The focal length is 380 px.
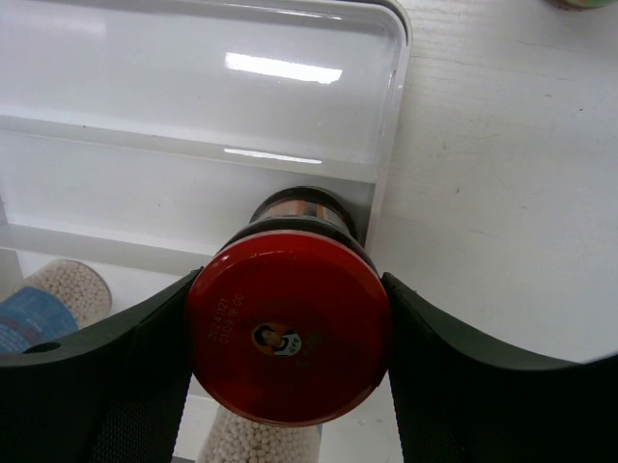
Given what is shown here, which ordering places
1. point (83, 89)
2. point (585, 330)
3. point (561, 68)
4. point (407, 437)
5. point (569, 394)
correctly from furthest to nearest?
1. point (585, 330)
2. point (83, 89)
3. point (561, 68)
4. point (407, 437)
5. point (569, 394)

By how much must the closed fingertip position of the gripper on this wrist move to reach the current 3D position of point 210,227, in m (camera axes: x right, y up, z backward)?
(-0.061, 0.024, -0.111)

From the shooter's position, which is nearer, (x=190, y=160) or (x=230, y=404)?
(x=230, y=404)

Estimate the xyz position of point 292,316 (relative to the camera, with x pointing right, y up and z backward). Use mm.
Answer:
(-5, -24, -112)

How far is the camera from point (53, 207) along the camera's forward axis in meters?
0.270

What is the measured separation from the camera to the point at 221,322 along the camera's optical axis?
0.371 feet

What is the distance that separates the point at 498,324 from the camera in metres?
0.267

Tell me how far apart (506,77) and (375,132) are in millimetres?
76

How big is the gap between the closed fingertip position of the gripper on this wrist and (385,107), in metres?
0.121

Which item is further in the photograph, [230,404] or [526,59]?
[526,59]

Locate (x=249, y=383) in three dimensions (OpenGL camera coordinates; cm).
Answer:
(-1.9, -4.5, -11.7)

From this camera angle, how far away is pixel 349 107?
0.217 metres

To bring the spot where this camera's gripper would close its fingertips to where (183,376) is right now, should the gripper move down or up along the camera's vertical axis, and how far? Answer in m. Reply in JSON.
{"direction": "down", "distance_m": 0.029}

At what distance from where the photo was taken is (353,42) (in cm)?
20.2

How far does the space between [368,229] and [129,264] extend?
179mm

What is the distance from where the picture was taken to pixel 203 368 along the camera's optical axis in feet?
0.384

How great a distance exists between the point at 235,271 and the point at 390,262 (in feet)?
0.552

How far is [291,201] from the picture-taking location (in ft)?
0.695

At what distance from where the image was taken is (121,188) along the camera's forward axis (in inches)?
10.11

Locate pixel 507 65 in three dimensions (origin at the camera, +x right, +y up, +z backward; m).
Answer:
(0.107, 0.093, -0.202)

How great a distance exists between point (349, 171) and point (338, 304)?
0.445ft

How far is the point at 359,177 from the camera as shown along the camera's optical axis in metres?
0.232

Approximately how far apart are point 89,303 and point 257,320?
0.219 meters

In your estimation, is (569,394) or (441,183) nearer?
(569,394)

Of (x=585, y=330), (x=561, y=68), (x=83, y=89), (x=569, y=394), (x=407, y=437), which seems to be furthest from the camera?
(x=585, y=330)

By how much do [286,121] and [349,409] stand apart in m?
0.164

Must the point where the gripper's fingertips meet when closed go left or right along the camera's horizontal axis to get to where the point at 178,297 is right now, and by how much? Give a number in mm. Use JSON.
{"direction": "left", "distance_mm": 34}
